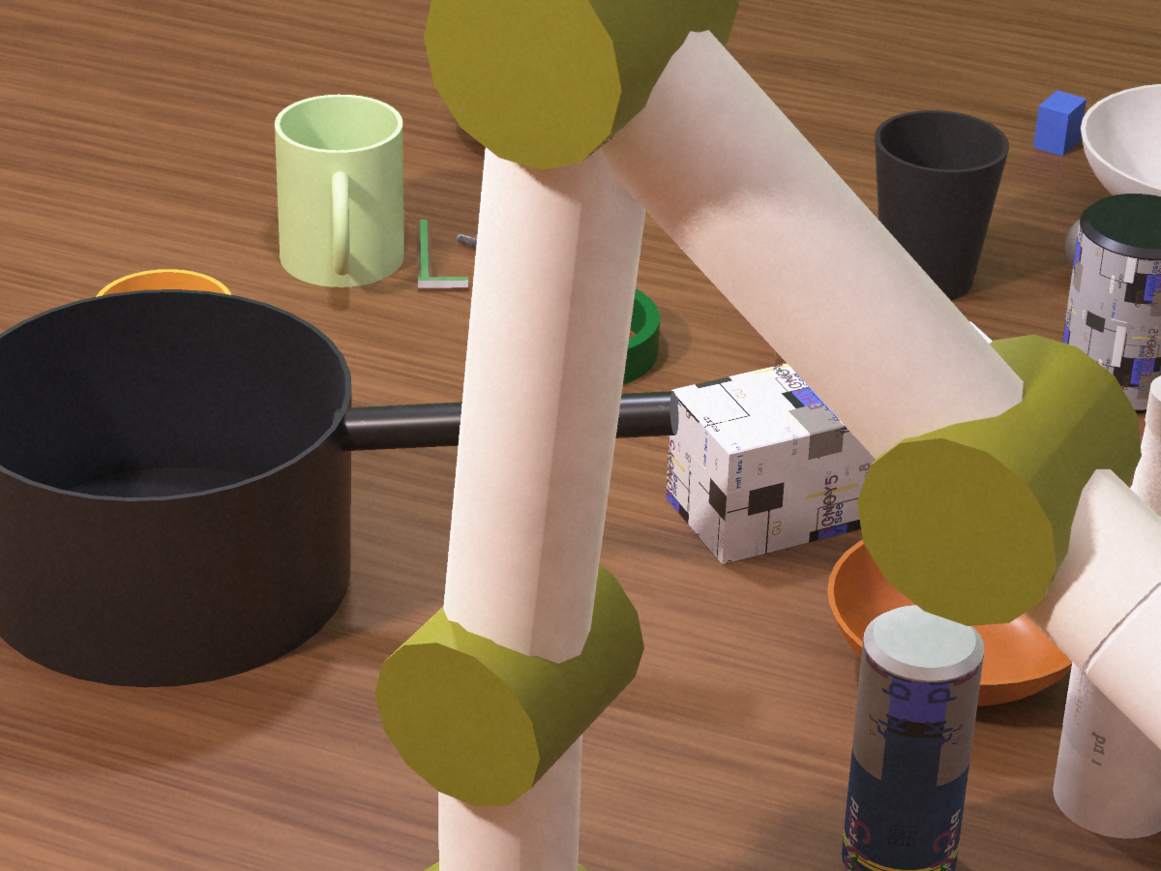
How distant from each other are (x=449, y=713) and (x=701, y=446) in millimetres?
410

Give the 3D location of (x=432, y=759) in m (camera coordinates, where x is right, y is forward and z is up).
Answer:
(-0.059, 1.122, -0.130)

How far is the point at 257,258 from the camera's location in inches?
69.10

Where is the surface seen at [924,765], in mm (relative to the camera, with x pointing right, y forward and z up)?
(152, 1230, -146)

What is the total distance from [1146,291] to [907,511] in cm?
62.2

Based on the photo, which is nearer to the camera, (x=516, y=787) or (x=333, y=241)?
(x=516, y=787)

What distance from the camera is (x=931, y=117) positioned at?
68.31 inches

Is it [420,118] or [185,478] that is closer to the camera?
[185,478]

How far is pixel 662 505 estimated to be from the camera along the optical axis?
1.538m

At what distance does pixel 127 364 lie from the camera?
4.955ft

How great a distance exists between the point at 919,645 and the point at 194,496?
1.172 ft

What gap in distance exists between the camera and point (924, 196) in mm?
1682

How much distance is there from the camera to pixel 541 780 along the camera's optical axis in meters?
1.134

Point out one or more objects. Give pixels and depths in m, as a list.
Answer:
- cup (939,190): 1.677 m
- hex key (426,265): 1.738 m

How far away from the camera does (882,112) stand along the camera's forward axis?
6.394ft

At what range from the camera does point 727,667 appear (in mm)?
1419

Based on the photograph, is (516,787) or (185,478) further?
(185,478)

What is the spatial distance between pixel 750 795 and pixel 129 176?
0.719m
